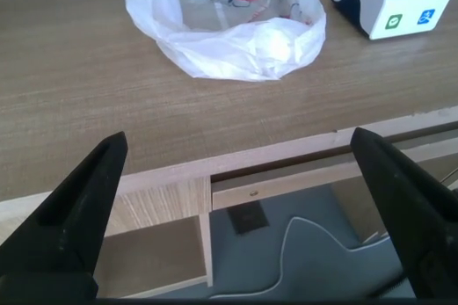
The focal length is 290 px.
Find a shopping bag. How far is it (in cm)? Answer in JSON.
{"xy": [229, 32], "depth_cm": 25.4}
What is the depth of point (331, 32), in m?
0.376
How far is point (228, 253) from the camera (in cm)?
90.9
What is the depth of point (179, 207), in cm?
34.8
